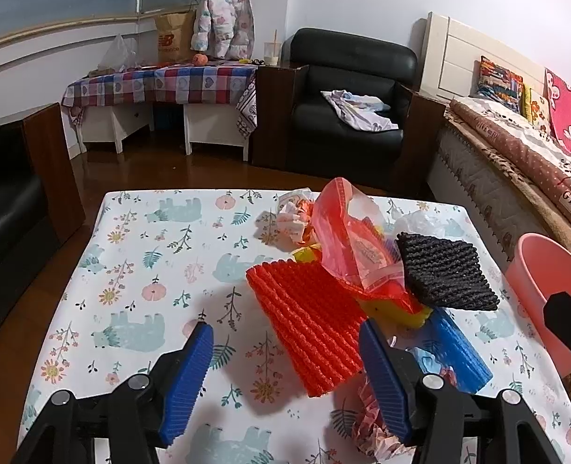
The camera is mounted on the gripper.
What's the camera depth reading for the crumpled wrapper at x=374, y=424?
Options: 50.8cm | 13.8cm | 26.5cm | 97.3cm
13.8cm
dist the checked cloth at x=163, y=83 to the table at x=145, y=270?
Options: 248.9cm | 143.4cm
143.4cm
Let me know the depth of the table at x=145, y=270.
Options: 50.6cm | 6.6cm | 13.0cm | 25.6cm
25.6cm
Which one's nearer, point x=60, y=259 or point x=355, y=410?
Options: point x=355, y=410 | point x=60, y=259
point x=355, y=410
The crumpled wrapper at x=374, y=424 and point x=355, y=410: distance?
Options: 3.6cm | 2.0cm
3.6cm
